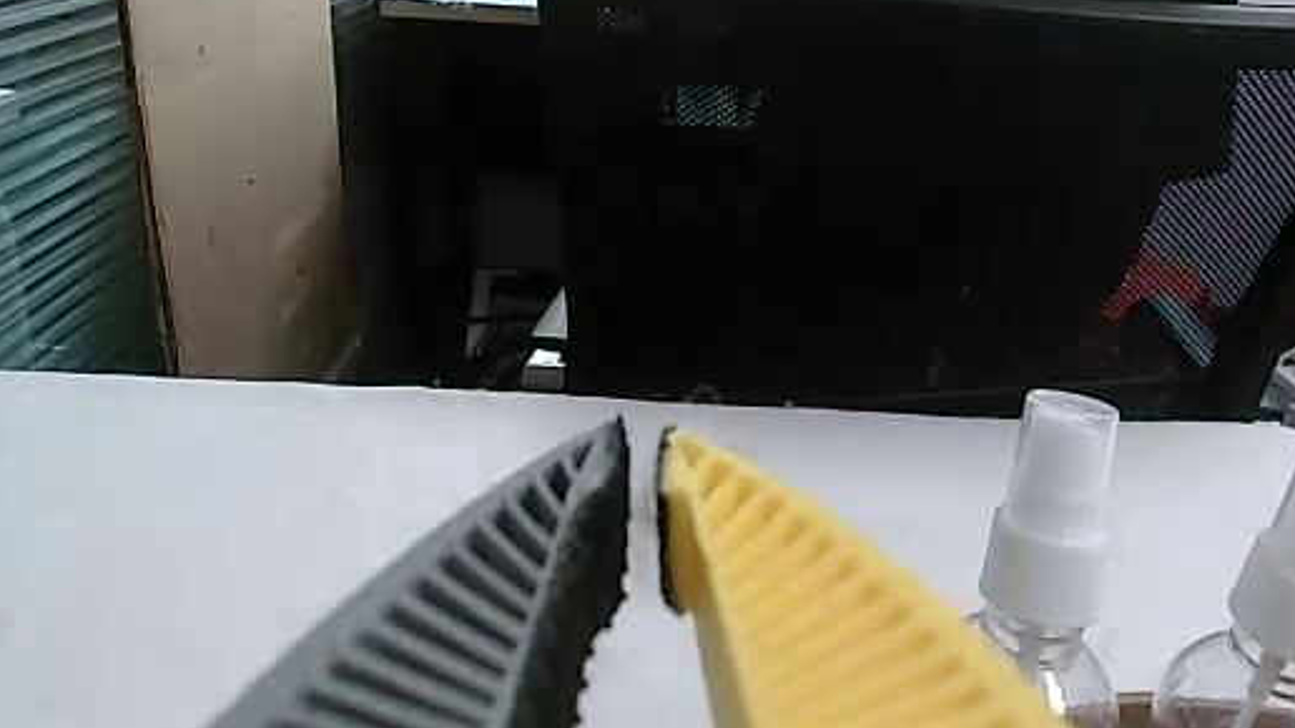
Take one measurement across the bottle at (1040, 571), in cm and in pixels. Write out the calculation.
True size ≈ 2.2 cm
Endpoints: (982, 571), (1100, 571)
Apparent size = 1100 − 982 = 118 px
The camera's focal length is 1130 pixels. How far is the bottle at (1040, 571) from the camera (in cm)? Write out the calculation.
Depth = focal length × true size / apparent size = 1130 × 2.2 / 118 = 21.1 cm
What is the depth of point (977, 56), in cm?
64.0
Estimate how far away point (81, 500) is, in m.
0.427
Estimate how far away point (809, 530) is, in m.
0.109
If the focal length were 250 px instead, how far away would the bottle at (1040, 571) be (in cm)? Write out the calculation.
Depth = focal length × true size / apparent size = 250 × 2.2 / 118 = 4.7 cm
